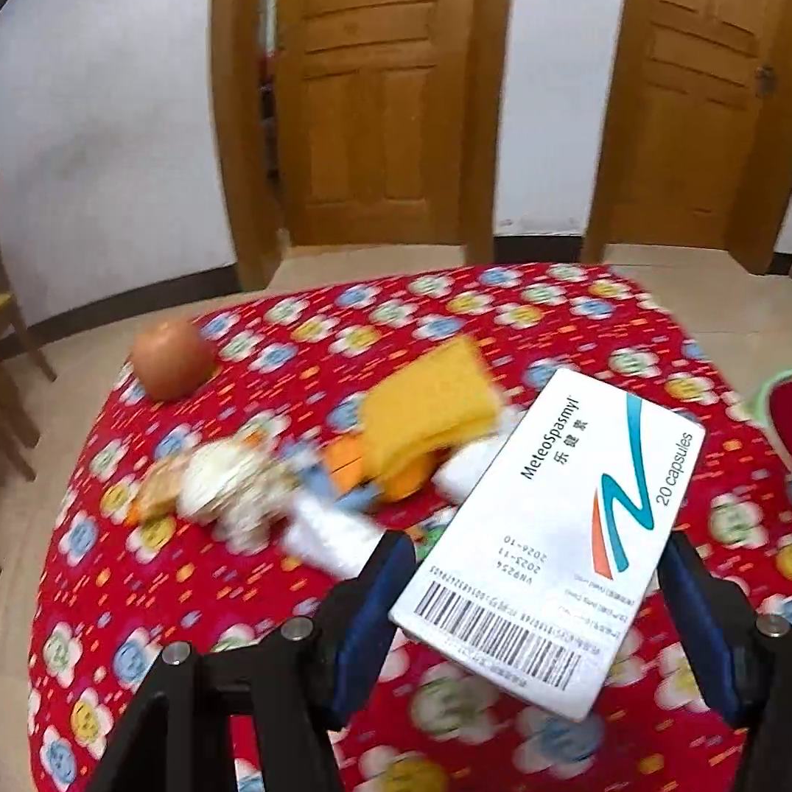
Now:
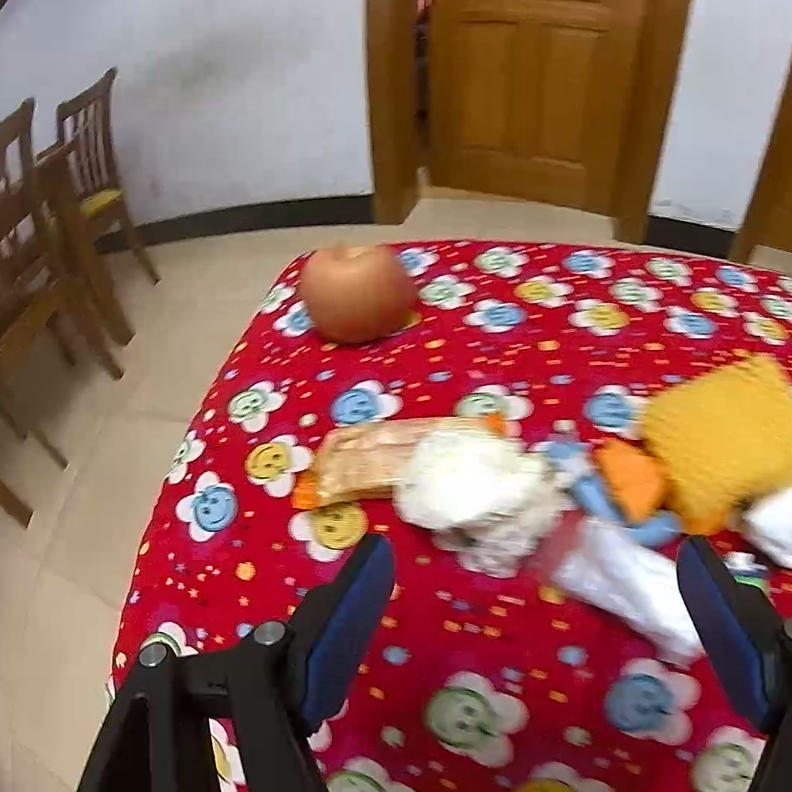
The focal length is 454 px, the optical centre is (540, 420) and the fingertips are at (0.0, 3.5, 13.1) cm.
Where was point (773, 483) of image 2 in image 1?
[451, 443]
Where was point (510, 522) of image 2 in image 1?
[232, 505]
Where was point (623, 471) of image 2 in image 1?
[340, 457]
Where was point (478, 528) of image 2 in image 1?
[219, 515]
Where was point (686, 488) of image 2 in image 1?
[374, 460]
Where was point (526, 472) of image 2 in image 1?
[241, 466]
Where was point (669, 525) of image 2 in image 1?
[371, 493]
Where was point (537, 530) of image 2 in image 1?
[261, 511]
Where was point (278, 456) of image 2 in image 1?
[120, 492]
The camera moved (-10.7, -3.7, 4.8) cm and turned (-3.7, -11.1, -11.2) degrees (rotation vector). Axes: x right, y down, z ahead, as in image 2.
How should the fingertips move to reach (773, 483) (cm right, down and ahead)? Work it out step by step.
Match in image 1: (451, 443)
Lens distortion: too large to triangulate
Depth by eye ≈ 18.4 cm
Right of the camera ≈ 10.5 cm
Down from the camera ≈ 2.8 cm
From the fingertips = (right, down, depth) - fingertips = (10.5, 2.8, 18.4) - (0.0, 3.5, 13.1) = (10.5, -0.7, 5.3) cm
Would the fingertips close on that exact spot? no
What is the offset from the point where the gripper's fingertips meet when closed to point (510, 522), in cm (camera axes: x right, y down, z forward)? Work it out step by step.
Match in image 1: (232, 505)
Lens distortion: too large to triangulate
Depth by eye ≈ 17.2 cm
Right of the camera = (x - centre x) · depth / focal length = (510 - 540) · 17.2 / 454 = -1.1 cm
Down from the camera = (y - centre y) · depth / focal length = (522 - 420) · 17.2 / 454 = 3.9 cm
From the fingertips = (right, down, depth) - fingertips = (-1.1, 3.9, 17.2) - (0.0, 3.5, 13.1) = (-1.1, 0.4, 4.1) cm
Would the fingertips close on that exact spot? no
